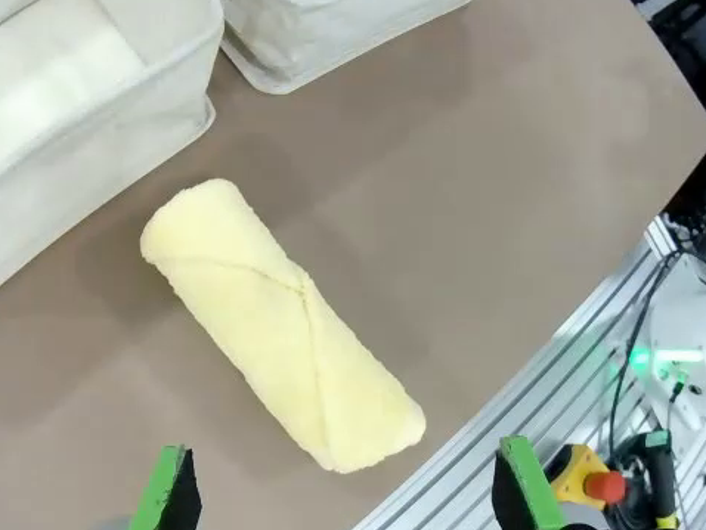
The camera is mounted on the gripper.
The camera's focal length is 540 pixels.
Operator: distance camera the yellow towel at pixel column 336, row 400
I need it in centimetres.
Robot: 33.8 centimetres.
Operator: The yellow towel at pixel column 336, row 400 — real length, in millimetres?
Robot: 220 millimetres.
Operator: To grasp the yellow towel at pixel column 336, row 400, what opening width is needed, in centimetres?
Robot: 7.2 centimetres.
